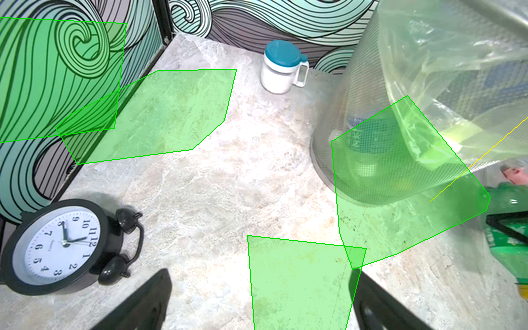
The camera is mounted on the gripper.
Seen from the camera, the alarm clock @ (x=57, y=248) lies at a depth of nine inches.
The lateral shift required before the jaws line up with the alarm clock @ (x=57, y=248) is ten inches left.
